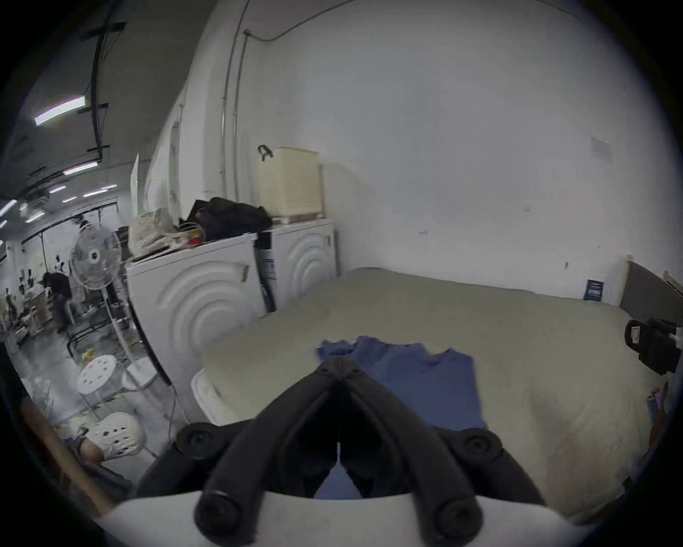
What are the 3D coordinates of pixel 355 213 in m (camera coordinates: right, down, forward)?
(0.097, -0.429, 1.379)

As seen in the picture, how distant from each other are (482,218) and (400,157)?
0.619 m

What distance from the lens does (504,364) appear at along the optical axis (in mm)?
422

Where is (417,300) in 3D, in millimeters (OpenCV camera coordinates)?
(343, 119, 869)

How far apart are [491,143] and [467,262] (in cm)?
73.6

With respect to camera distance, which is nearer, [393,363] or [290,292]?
[393,363]

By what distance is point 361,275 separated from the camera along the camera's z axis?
48.86 inches

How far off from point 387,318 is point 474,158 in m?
1.015

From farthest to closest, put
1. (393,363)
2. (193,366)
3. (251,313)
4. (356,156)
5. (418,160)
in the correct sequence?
(356,156) > (418,160) > (251,313) > (193,366) > (393,363)

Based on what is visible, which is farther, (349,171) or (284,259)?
(349,171)

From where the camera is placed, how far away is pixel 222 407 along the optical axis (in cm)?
38.7

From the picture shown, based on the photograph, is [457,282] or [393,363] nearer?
[393,363]

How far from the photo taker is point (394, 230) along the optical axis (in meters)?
1.272

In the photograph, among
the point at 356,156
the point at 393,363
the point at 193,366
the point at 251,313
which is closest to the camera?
the point at 393,363

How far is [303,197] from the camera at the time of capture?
4.118 ft

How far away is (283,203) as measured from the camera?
3.731 ft

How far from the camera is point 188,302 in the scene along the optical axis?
23.12 inches

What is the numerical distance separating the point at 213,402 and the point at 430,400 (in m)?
0.558

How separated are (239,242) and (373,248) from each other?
2.946ft

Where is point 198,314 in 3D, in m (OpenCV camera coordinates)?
(-0.538, 0.152, 0.625)

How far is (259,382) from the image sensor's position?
46.3cm

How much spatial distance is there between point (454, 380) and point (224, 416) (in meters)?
0.590

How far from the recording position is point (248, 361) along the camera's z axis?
0.537 metres
